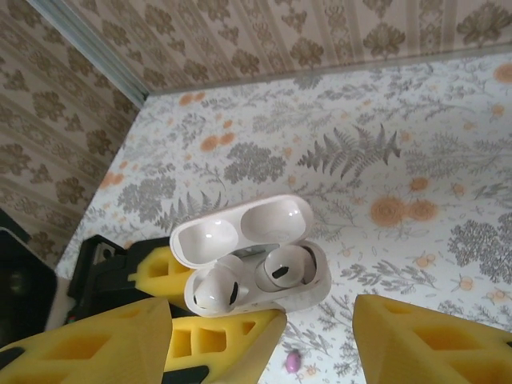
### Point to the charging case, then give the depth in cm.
[256, 273], 12.2 cm

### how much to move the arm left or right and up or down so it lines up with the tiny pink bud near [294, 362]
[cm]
4.2 cm to the right, 26.6 cm down

